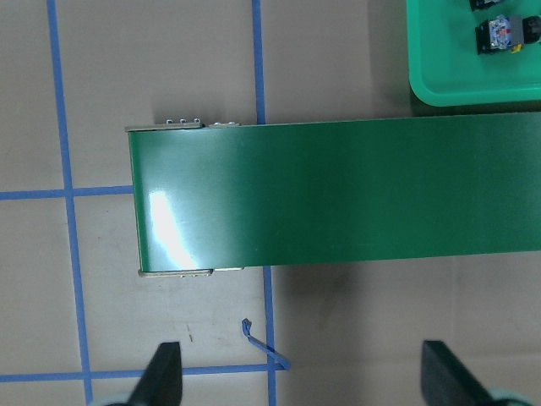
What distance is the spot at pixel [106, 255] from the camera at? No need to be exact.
488 mm.
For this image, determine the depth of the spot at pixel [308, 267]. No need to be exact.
The depth is 492 mm.
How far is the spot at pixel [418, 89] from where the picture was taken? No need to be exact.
Somewhere near 439 mm.
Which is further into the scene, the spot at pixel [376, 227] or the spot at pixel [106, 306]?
It's the spot at pixel [106, 306].
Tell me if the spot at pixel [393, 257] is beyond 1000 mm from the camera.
No
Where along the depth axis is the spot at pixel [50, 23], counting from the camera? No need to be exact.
The camera is 456 mm from the spot at pixel [50, 23].
